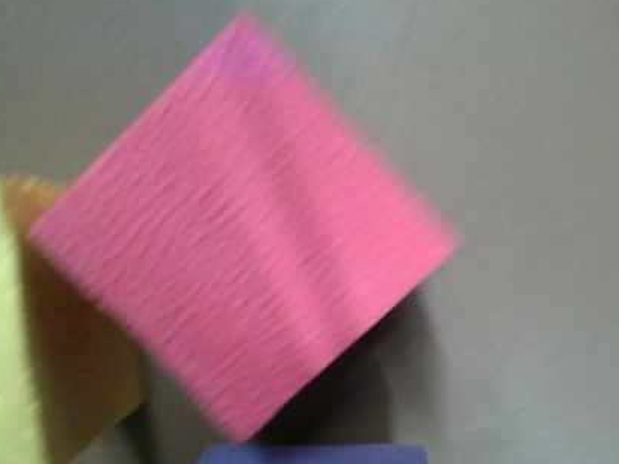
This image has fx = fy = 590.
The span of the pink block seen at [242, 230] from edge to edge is 6 centimetres.
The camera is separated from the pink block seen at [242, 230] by 11 centimetres.
